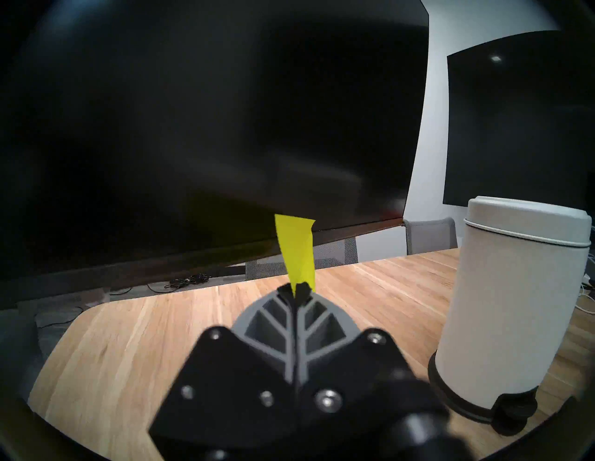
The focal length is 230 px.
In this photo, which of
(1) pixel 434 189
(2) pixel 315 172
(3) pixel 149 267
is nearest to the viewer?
(3) pixel 149 267

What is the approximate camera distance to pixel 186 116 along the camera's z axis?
0.343ft

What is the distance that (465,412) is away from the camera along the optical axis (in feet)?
0.72

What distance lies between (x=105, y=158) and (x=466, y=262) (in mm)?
346

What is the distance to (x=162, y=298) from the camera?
1.672 feet

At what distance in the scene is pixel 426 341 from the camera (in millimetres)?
382

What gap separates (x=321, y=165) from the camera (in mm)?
185

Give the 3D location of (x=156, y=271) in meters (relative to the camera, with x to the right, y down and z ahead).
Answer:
(-0.073, 0.022, 0.112)

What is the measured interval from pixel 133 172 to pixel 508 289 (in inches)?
12.81

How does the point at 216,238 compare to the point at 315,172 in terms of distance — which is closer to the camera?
the point at 216,238

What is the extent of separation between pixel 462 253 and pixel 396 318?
248 mm

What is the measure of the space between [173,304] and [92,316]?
0.578 ft

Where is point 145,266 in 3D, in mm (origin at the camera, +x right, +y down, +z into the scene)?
(-76, 19, 107)

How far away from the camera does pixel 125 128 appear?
3.41 inches

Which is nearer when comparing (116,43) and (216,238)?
(116,43)

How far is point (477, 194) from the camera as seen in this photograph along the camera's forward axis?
1129mm

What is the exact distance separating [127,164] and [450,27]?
205.0 cm

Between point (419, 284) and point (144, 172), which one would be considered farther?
point (419, 284)

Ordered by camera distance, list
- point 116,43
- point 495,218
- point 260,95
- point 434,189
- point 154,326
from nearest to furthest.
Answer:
point 116,43 < point 260,95 < point 495,218 < point 154,326 < point 434,189

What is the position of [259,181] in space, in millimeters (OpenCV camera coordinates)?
(-23, -31, 146)

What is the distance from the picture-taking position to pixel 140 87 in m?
0.09

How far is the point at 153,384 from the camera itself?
0.882 feet

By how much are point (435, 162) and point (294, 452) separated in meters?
1.79
